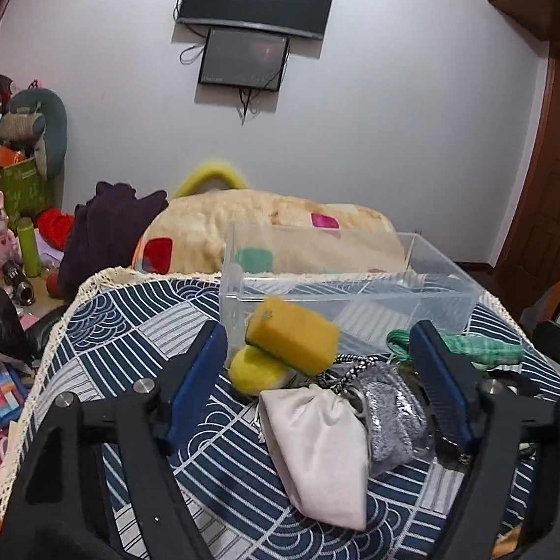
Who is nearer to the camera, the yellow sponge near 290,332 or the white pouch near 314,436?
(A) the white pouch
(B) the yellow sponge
(A) the white pouch
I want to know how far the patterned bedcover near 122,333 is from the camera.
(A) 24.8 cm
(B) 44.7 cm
(A) 24.8 cm
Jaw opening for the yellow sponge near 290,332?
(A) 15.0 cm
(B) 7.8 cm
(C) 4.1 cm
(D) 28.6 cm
(C) 4.1 cm
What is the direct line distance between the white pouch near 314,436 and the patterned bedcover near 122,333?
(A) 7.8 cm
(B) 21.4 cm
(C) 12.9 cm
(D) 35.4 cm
(B) 21.4 cm
